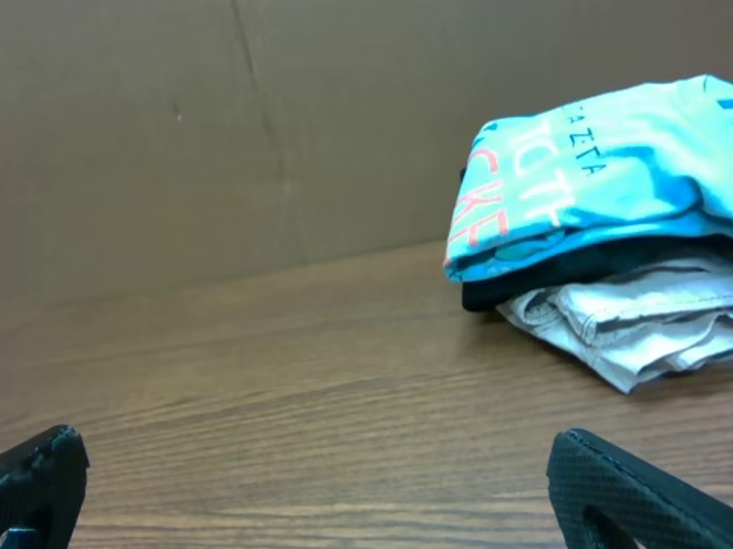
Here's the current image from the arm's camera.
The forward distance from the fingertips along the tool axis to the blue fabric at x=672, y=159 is 23.7 centimeters.
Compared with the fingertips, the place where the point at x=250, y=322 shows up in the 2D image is higher.
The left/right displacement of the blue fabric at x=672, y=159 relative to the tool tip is 22.0 centimeters right.
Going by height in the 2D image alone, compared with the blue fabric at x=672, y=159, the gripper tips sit lower.
